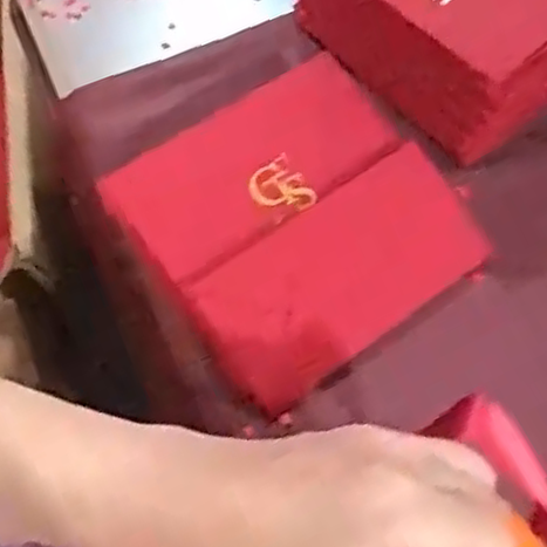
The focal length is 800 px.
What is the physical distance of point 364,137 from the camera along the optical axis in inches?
16.18

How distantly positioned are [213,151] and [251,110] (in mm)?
31

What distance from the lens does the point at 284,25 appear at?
1.559 feet

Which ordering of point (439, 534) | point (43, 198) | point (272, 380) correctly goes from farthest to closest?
1. point (43, 198)
2. point (272, 380)
3. point (439, 534)

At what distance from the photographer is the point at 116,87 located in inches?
18.19

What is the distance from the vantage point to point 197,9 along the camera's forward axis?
19.55 inches

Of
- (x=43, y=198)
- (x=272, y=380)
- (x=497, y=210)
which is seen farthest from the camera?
(x=43, y=198)

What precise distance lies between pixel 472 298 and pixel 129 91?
228 mm

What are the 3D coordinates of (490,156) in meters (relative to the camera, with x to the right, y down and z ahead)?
(0.116, -0.063, 0.422)

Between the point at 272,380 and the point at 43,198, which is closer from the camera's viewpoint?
the point at 272,380

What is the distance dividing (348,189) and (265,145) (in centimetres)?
4.9

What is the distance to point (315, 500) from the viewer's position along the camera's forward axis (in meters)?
0.23

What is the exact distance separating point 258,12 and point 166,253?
0.20 meters

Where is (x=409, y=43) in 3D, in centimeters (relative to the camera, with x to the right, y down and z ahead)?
(7.0, -11.9, 40.5)

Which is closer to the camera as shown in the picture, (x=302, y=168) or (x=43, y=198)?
(x=302, y=168)

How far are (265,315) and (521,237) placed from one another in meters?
0.14

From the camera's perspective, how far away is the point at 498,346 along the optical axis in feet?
1.27

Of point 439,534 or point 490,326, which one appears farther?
point 490,326

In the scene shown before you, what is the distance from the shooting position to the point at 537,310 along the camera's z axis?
1.290 feet

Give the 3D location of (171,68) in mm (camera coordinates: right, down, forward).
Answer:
(-60, -121, 464)

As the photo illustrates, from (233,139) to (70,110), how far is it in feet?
0.39

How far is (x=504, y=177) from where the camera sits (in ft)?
1.38

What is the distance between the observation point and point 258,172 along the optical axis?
400mm
